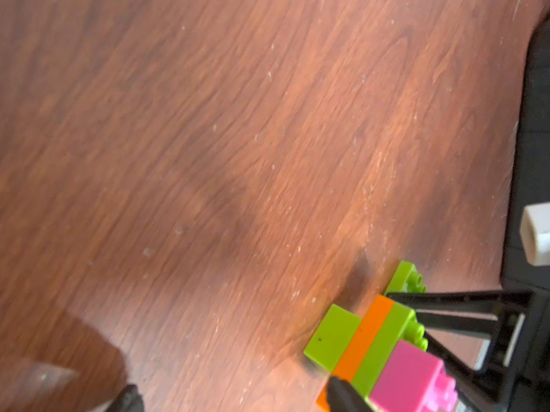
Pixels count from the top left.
Q1. If the picture loses rows of pixels from its top, does the orange lego block at (382, 305) outlast the pink brick at (414, 387)?
A1. no

Q2. Pushing it away from the image centre, which direction does the orange lego block at (382, 305) go: left or right?
A2. right

Q3. To close up the packing gap between the gripper and the pink brick at (414, 387), which direction should the pink brick at (414, 387) be pushed, as seen from the camera, left or right?
A3. left

Q4. With the least rotation, the arm should get the orange lego block at (382, 305) off the edge of the image. Should the camera yaw left or right?
A4. left

Q5. If rows were numbered upward starting from the bottom edge, which of the pink brick at (414, 387) or the orange lego block at (382, 305) would be in a lower-numbered row?
A5. the pink brick

